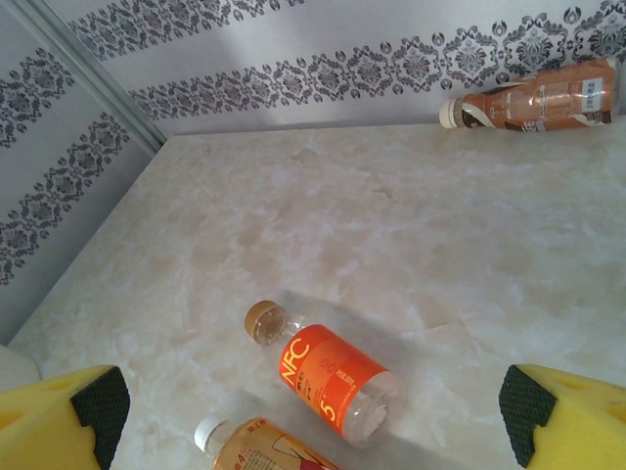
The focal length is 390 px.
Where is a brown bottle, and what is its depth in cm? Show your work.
Position in the image: (543, 98)
Opposite edges: (526, 77), (531, 130)
Apparent size = √((531 - 526)² + (130 - 77)²) = 53 px
Physical size ≈ 5.1 cm
Depth = focal length · physical size / apparent size = 390 · 5.1 / 53 = 37.5 cm
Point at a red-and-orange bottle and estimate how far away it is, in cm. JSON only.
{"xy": [253, 446], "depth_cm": 27.0}
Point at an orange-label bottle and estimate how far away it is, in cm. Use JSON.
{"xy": [328, 382], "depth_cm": 27.6}
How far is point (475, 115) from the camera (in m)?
0.415
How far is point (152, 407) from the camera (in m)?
0.404
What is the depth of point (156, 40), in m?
0.578
